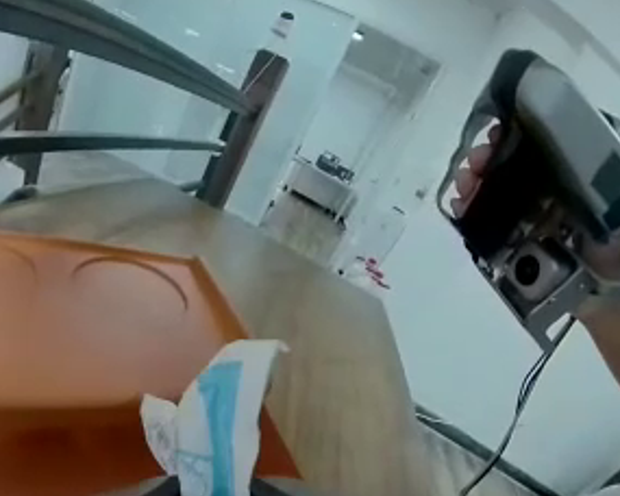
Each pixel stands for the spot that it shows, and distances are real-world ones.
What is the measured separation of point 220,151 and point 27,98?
1799mm

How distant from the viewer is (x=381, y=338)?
1.676ft

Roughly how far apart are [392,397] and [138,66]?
668 millimetres

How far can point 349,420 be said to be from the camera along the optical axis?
30.2cm

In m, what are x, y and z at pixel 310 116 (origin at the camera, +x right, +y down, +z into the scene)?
(0.040, -1.496, 3.822)

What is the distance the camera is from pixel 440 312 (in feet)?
8.201

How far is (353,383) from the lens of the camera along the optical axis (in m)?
0.363

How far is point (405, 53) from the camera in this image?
3.904 metres

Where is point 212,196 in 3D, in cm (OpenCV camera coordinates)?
(-44.2, -24.9, 150.3)

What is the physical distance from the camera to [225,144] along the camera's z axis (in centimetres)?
126.0

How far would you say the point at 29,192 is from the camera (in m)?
1.861

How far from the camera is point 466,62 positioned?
363.9 cm

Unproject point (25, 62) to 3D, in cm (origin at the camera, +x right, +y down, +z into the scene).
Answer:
(-180.5, -142.8, 165.2)

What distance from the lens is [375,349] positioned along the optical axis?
467 mm
